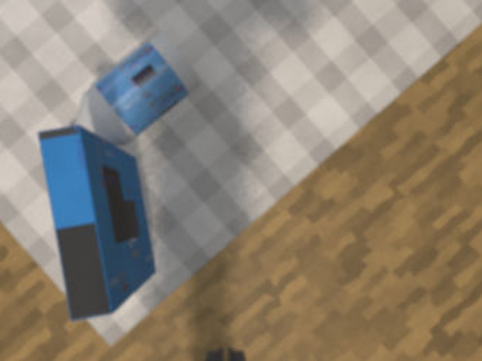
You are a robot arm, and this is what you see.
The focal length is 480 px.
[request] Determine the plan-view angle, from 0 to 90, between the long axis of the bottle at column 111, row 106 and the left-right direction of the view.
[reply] 39°
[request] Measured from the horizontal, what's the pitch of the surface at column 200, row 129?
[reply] 0°
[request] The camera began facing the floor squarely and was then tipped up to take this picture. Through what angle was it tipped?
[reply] 4°
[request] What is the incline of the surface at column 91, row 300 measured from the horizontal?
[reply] 0°
